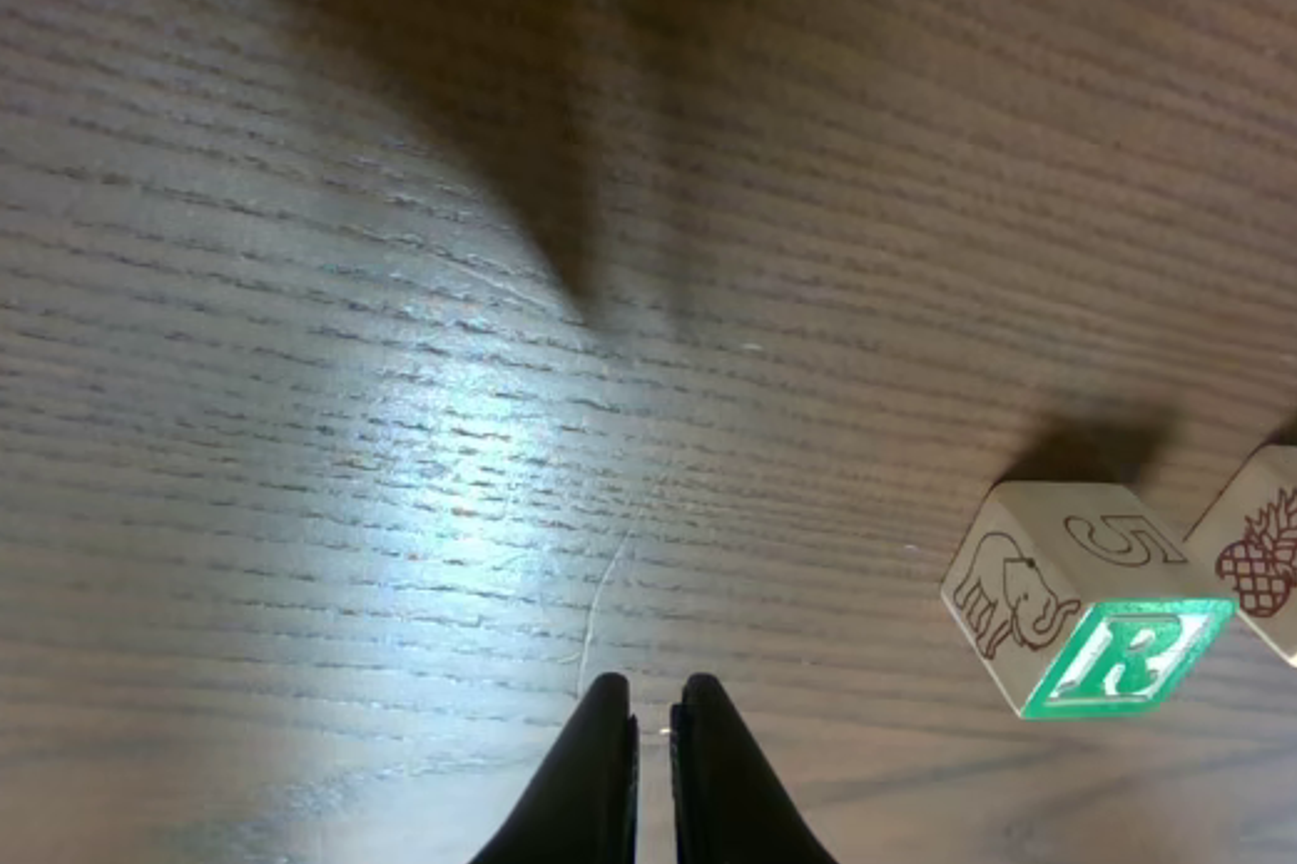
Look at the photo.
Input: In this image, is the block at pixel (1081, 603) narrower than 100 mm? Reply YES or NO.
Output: YES
